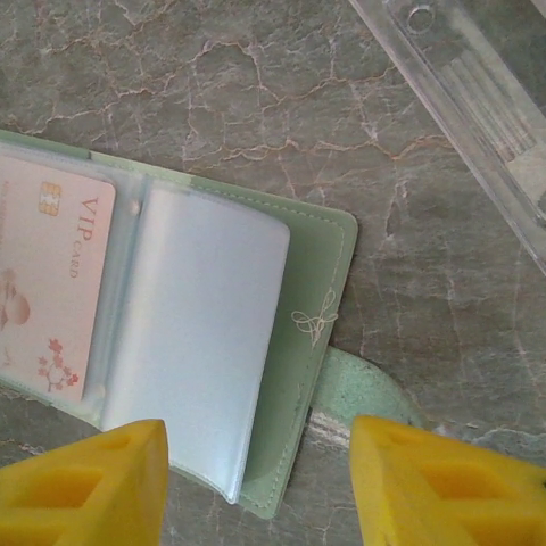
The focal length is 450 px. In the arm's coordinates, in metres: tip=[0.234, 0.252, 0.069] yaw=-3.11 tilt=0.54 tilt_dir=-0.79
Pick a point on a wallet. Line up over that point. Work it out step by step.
Wallet: pixel (313, 267)
Spot straight below the gripper: (320, 368)
Offset right in the image ≈ -0.002 m
Offset up in the image ≈ 0.032 m
Image right, in the arm's axes = (cos(yaw), sin(yaw)) = (cos(-3.11), sin(-3.11)) = (-1.000, -0.032)
Image up, in the arm's axes = (-sin(yaw), cos(yaw)) = (0.032, -1.000)
Move = offset right × image right + offset up × image up = -0.002 × (-1.000, -0.032) + 0.032 × (0.032, -1.000) = (0.003, -0.032) m
Target = tip + move = (0.234, 0.252) + (0.003, -0.032) = (0.237, 0.220) m
Distance to move = √(0.003² + (-0.032)²) = 0.032 m
Lined up to begin with (within 0.02 m)? 0.032 ≥ 0.02, so no
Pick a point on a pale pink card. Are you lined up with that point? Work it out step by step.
Pale pink card: pixel (40, 284)
Spot straight below the gripper: (320, 368)
Offset right in the image ≈ -0.106 m
Offset up in the image ≈ 0.024 m
Image right, in the arm's axes = (cos(yaw), sin(yaw)) = (cos(-3.11), sin(-3.11)) = (-1.000, -0.032)
Image up, in the arm's axes = (-sin(yaw), cos(yaw)) = (0.032, -1.000)
Move = offset right × image right + offset up × image up = -0.106 × (-1.000, -0.032) + 0.024 × (0.032, -1.000) = (0.107, -0.021) m
Target = tip + move = (0.234, 0.252) + (0.107, -0.021) = (0.341, 0.231) m
Distance to move = √(0.107² + (-0.021)²) = 0.109 m
Lined up (within 0.02 m)? 0.109 ≥ 0.02, so no
